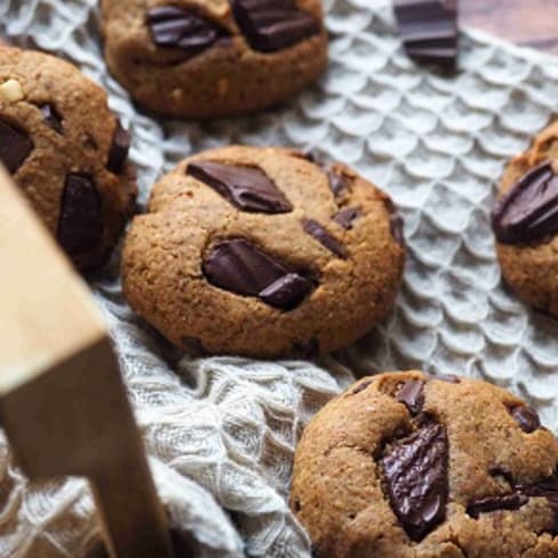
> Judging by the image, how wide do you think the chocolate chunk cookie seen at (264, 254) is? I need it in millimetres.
69 millimetres
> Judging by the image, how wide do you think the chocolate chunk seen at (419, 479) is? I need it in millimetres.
15 millimetres
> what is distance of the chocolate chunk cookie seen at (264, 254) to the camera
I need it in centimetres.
42.4 centimetres
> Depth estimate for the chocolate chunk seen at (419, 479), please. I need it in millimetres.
387 millimetres
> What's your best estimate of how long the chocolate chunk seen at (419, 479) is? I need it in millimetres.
26 millimetres
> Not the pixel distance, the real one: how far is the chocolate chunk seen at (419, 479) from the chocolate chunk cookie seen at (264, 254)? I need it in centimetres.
7.3 centimetres
